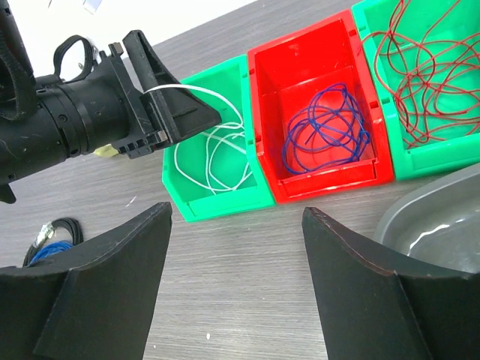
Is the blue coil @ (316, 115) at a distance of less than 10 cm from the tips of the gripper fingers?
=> No.
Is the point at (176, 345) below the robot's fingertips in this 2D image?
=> Yes.
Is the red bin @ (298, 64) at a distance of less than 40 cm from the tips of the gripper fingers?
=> Yes.
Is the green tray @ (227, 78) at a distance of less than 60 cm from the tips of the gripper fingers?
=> Yes.
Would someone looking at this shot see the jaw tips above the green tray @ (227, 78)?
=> No.
